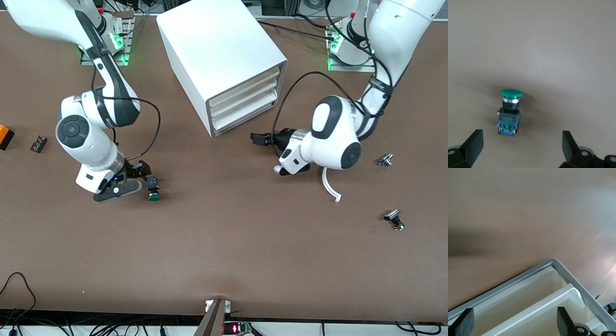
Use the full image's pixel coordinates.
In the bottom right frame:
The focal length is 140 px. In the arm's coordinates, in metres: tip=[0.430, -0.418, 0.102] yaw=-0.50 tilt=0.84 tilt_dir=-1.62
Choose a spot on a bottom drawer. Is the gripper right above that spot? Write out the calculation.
Bottom drawer: at (517, 295)
Spot straight below the gripper: (488, 250)
Offset right in the image ≈ 0.026 m
Offset up in the image ≈ -0.110 m
Image right, in the arm's axes = (cos(yaw), sin(yaw)) = (cos(-0.50), sin(-0.50)) = (0.878, -0.479)
Image up, in the arm's axes = (-sin(yaw), cos(yaw)) = (0.479, 0.878)
Move = offset right × image right + offset up × image up = 0.026 × (0.878, -0.479) + (-0.110) × (0.479, 0.878) = (-0.030, -0.109) m
New position = tip + move = (0.430, -0.418) + (-0.030, -0.109) = (0.400, -0.527) m
Length of the move = √((-0.030)² + (-0.109)²) = 0.113 m
Lined up (within 0.02 m)? 0.113 ≥ 0.02, so no
